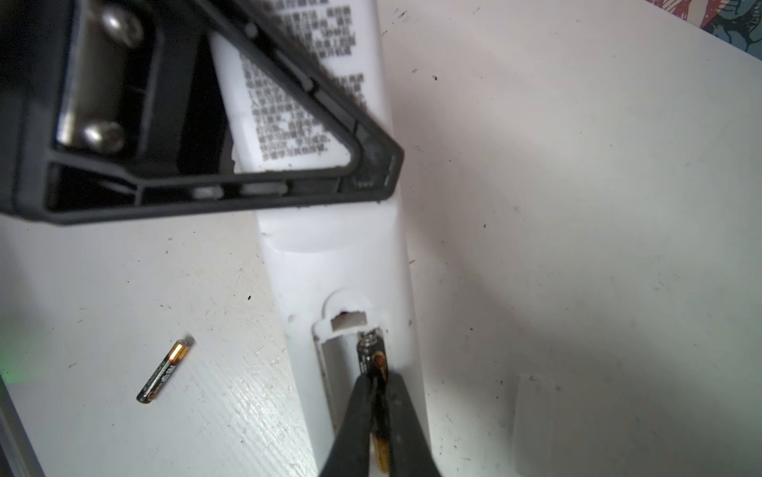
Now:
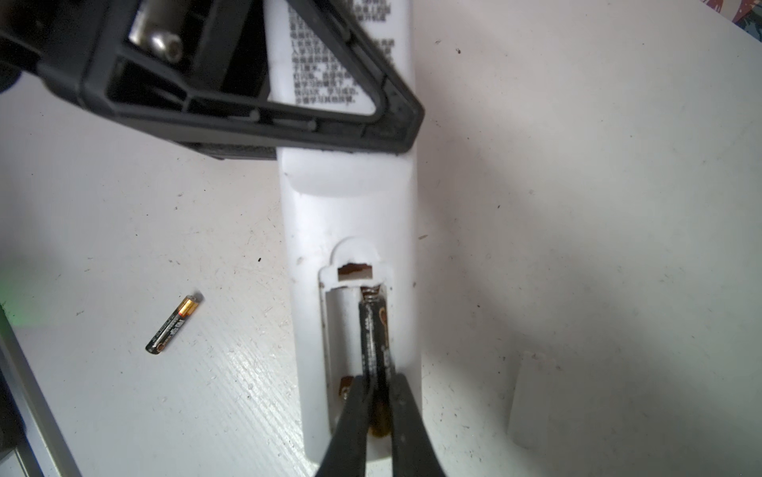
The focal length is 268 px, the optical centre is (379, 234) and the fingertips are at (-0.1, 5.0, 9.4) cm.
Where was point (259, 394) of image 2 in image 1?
[252, 438]
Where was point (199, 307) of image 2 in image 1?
[190, 351]
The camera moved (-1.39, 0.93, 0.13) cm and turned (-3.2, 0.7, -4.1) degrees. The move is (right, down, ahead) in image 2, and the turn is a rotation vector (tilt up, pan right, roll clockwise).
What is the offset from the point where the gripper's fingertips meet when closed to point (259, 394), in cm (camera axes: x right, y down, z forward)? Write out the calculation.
Match in image 1: (252, 438)
Lens distortion: small
With the camera's turn undone = (252, 438) rotated by (3.2, -0.7, 4.1) degrees = (240, 407)
Disparity in x = 240 - 259 = -19 px
Pixels from centre = 240 - 379 = -139 px
Depth = (focal length * move right - pixels from centre * move ahead) / disparity = (268 * (-1.39) - (-139) * 0.13) / (-19) = (-372.52 - (-18.07)) / (-19) = -354.45 / (-19) = 18.7 cm
Right of the camera ~ -8.4 cm
Down from the camera ~ 10.5 cm
Offset = (right, down, depth) - fingertips = (-8.4, 10.5, 18.7) - (-0.1, 5.0, 9.4) = (-8.3, 5.5, 9.3) cm
Between the fingers? no
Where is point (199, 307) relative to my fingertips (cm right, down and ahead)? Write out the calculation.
Match in image 1: (190, 351)
Lens distortion: small
With the camera's turn undone = (190, 351) rotated by (3.2, -0.7, 4.1) degrees = (182, 321)
Disparity in x = 182 - 199 = -17 px
Pixels from centre = 182 - 379 = -197 px
Depth = (focal length * move right - pixels from centre * move ahead) / disparity = (268 * (-1.39) - (-197) * 0.13) / (-17) = (-372.52 - (-25.61)) / (-17) = -346.91 / (-17) = 20.4 cm
Right of the camera ~ -13.8 cm
Down from the camera ~ 5.2 cm
Offset = (right, down, depth) - fingertips = (-13.8, 5.2, 20.4) - (-0.1, 5.0, 9.4) = (-13.7, 0.2, 11.0) cm
Between the fingers? no
